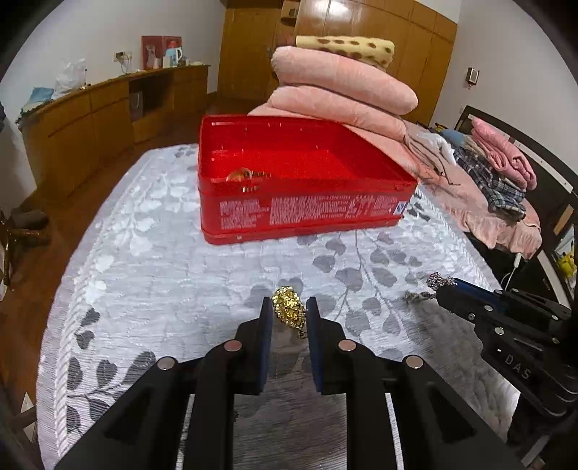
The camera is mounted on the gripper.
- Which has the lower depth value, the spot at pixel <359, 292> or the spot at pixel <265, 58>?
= spot at pixel <359, 292>
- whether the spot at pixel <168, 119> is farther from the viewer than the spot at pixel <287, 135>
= yes
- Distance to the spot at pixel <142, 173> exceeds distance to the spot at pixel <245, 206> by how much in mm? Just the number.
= 90
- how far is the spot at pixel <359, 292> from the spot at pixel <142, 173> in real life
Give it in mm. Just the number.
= 331
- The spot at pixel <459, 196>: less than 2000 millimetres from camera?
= yes
